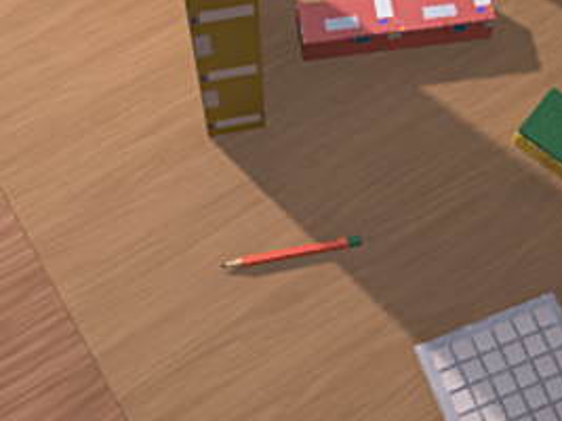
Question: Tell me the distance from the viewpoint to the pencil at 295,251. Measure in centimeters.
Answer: 95.7

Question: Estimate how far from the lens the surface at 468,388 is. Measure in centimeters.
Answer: 91.1

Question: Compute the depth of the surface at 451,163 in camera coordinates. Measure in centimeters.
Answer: 99.3

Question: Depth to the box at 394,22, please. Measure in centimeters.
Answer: 100.1

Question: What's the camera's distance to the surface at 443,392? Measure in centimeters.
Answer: 91.0

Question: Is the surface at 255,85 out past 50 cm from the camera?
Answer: yes

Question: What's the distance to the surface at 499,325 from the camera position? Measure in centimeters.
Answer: 92.5

